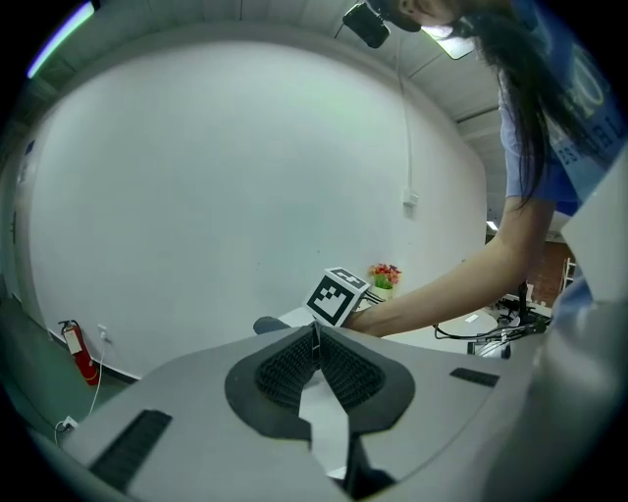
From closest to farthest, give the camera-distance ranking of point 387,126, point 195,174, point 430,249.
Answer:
point 195,174
point 387,126
point 430,249

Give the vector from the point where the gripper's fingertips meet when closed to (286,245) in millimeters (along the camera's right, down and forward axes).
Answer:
(-133, -84, 486)

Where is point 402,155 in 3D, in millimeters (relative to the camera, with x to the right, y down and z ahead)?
(522, -596, 731)

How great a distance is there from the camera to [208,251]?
503 mm

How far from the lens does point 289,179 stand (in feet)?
1.855

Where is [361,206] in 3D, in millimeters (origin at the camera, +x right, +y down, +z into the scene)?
(216, -227, 682)

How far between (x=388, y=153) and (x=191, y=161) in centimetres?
95.9

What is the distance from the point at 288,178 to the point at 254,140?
8.77 inches

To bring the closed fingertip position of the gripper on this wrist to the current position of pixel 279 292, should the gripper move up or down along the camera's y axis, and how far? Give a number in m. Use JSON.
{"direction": "down", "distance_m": 0.115}

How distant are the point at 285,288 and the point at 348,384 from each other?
1.879 feet

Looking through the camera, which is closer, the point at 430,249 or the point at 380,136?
the point at 380,136

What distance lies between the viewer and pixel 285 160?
547mm

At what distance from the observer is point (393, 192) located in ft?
2.414

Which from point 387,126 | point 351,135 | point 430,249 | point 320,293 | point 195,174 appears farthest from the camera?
point 430,249

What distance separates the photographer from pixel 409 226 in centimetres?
80.2

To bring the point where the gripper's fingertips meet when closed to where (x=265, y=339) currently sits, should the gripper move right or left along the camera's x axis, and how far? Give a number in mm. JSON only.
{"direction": "left", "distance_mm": 41}

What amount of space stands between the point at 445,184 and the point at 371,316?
4.435 feet

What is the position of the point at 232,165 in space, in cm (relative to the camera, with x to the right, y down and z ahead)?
(-33.3, -34.7, 48.7)

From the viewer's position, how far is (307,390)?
0.727 ft

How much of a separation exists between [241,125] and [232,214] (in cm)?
39.2

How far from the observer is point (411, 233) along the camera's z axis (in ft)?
2.672

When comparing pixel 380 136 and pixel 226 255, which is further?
pixel 380 136

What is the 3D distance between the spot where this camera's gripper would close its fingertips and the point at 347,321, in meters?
0.119

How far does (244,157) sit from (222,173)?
0.109 metres

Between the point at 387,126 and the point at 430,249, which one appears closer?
the point at 387,126

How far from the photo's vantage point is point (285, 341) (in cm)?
8.3

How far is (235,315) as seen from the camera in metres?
0.561
